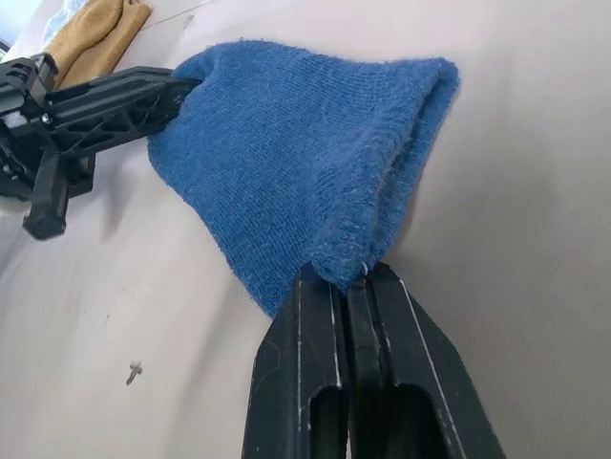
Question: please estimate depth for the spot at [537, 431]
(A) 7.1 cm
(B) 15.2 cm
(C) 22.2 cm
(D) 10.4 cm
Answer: A

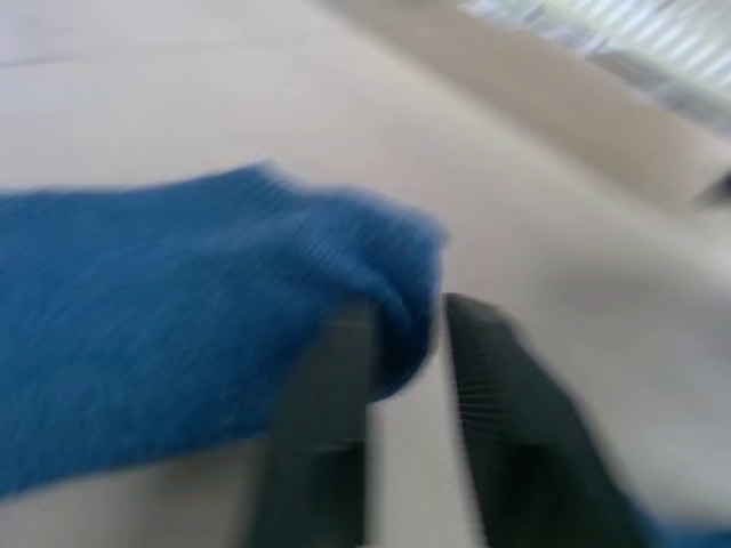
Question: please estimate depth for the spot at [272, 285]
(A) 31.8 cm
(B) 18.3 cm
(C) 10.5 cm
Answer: C

